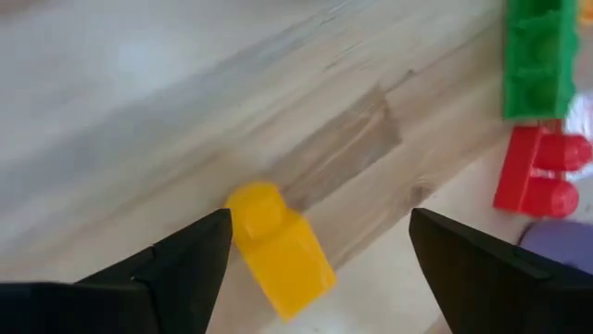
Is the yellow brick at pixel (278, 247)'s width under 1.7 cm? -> no
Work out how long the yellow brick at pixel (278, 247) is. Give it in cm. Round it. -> 6 cm
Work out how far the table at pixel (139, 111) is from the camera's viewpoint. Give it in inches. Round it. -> 5 in
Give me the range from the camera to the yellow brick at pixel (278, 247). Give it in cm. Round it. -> 13 cm
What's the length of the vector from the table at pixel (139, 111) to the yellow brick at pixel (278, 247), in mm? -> 83 mm
